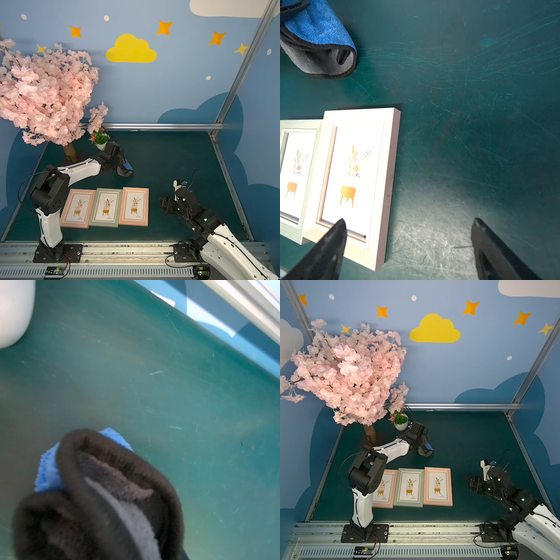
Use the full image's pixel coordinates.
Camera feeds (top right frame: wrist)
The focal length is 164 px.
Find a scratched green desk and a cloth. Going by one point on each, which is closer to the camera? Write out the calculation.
Scratched green desk: at (501, 114), depth ≈ 18.9 cm
Cloth: at (320, 28), depth ≈ 26.0 cm
Compare the depths: 18.9 < 26.0
Closer to the camera: scratched green desk
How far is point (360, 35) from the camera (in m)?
0.321
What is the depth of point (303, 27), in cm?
24.8
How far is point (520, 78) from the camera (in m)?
0.187
